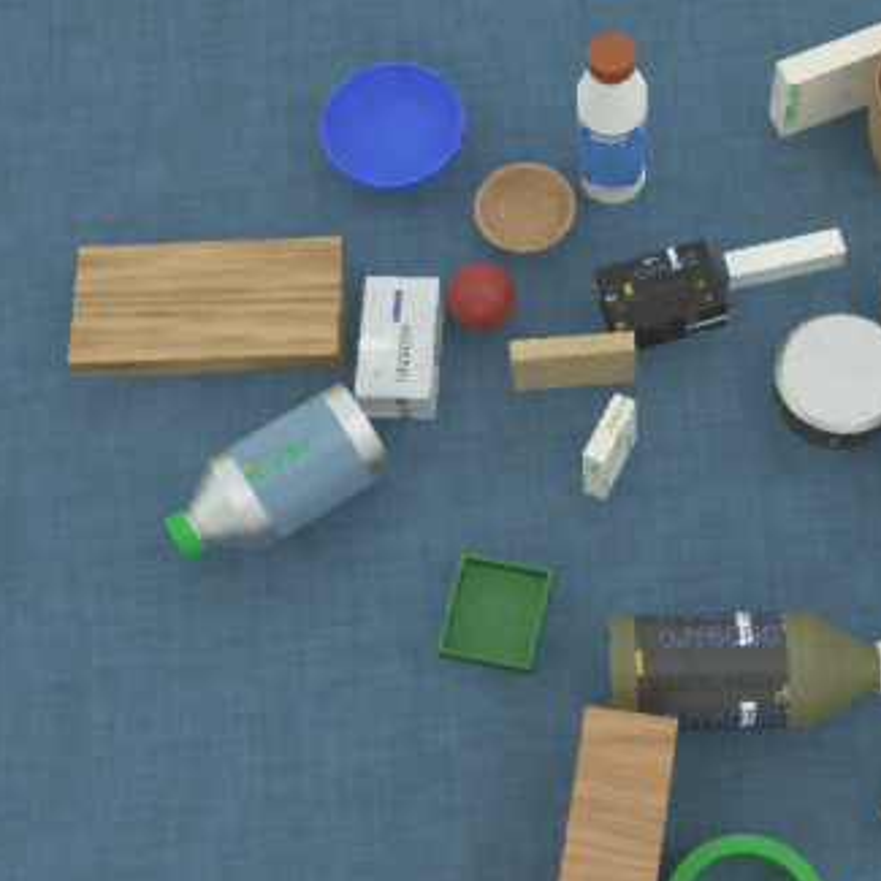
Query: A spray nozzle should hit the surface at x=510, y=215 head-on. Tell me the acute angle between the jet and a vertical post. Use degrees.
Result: 1 deg
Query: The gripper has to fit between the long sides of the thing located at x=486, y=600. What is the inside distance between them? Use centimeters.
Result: 5 centimeters
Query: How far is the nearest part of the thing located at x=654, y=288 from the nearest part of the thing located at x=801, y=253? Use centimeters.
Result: 1 centimeter
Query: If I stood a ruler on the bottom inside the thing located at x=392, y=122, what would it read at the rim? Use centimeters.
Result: 2 centimeters
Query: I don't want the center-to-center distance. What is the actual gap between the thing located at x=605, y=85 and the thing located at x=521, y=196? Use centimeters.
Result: 1 centimeter
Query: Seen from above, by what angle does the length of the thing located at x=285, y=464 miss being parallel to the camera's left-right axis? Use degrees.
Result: 31 deg
